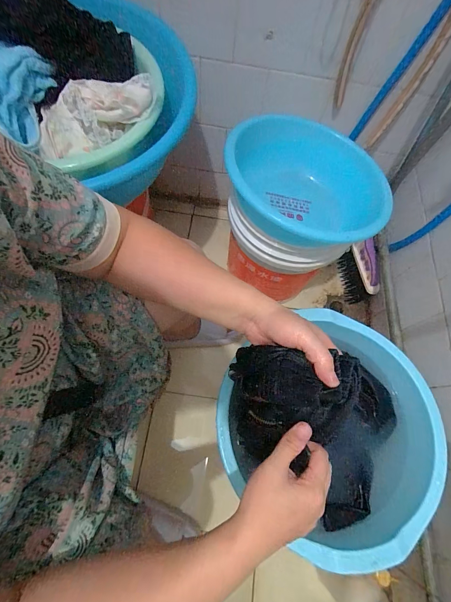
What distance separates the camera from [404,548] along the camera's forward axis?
382 mm

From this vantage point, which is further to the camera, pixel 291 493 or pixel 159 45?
pixel 159 45

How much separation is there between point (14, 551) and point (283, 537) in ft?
0.907

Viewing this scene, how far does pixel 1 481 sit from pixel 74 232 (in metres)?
0.229

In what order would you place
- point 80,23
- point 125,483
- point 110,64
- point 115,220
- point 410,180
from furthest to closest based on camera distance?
1. point 410,180
2. point 110,64
3. point 80,23
4. point 125,483
5. point 115,220

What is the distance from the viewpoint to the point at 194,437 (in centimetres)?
76.6

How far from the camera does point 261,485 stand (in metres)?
0.271

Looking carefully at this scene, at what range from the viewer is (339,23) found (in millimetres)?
544

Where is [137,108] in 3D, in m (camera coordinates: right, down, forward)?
(-0.139, -0.303, 0.454)

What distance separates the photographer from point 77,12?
46.9 centimetres

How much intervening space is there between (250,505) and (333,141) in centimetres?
69.2

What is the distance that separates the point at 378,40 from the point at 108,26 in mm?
502

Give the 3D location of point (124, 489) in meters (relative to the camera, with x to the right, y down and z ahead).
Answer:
(-0.145, 0.270, 0.411)

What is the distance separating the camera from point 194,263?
13.61 inches

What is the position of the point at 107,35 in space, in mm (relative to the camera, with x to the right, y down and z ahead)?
(-201, -454, 491)

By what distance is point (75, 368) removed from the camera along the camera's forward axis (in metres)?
0.406

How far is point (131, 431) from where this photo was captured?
448 millimetres

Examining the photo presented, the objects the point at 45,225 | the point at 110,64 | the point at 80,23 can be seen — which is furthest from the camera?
the point at 110,64

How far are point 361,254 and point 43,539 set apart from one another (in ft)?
3.004

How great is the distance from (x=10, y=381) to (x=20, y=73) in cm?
44.2

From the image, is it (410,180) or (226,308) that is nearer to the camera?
(226,308)

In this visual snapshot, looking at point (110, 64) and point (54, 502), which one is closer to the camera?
point (54, 502)

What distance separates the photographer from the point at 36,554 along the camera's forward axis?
0.980 feet
